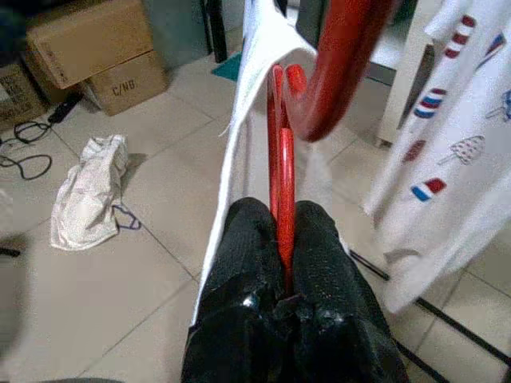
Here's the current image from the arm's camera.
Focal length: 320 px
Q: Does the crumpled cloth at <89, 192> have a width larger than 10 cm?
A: yes
